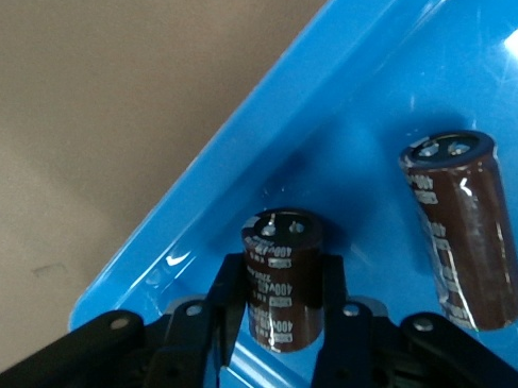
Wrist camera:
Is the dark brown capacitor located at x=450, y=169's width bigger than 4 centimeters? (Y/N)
N.

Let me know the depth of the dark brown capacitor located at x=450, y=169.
I'd say 121 millimeters.

